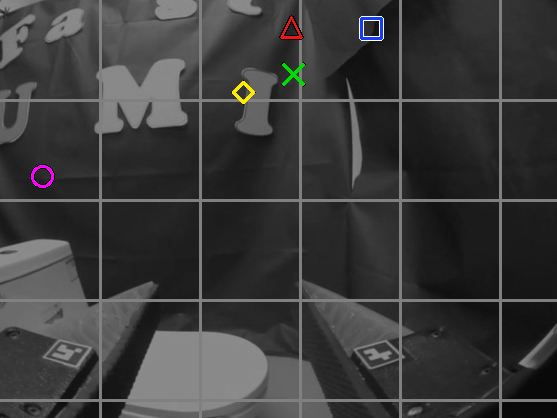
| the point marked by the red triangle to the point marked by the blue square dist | 53.2 cm |
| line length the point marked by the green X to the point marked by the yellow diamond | 23.3 cm |
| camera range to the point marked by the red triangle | 93.7 cm |
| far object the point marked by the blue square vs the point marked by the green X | the point marked by the green X |
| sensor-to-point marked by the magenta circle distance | 85.8 cm |
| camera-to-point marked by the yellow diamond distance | 97.7 cm |
